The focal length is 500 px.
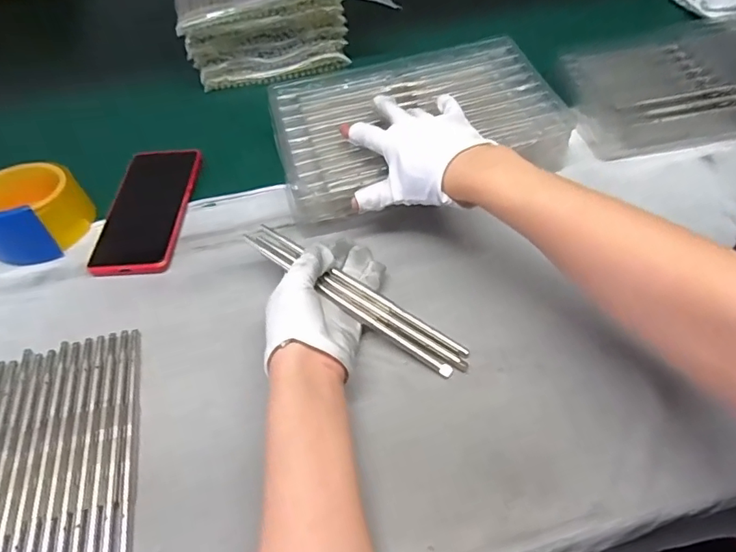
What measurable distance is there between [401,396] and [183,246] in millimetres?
264

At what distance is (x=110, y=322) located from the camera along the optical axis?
0.45 m

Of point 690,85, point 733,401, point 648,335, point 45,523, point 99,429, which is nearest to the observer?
point 733,401

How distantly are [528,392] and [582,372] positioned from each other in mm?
48

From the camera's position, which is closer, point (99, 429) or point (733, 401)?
point (733, 401)

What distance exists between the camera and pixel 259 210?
1.690 ft

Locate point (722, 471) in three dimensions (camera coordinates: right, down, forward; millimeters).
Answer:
(244, 135, 328)

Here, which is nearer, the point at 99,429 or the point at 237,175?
the point at 99,429

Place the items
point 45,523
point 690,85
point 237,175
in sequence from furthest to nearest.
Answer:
point 237,175
point 690,85
point 45,523

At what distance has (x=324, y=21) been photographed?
0.59 m

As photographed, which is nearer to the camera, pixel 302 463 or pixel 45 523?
pixel 302 463

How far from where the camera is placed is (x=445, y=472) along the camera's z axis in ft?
1.17

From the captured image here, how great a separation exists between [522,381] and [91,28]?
0.98 meters

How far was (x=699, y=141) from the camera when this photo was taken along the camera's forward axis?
505 mm

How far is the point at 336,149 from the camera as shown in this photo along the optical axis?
499 millimetres

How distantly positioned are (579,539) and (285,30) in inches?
23.14

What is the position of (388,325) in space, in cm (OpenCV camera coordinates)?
(1.8, 4.1, 41.0)

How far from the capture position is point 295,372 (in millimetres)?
343

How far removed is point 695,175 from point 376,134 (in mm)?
326

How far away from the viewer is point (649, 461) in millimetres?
339

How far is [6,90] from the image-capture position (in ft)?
2.92

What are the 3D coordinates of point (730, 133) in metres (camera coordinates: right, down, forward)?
(0.389, -0.152, 0.507)

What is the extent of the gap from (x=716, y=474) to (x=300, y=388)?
0.29 m
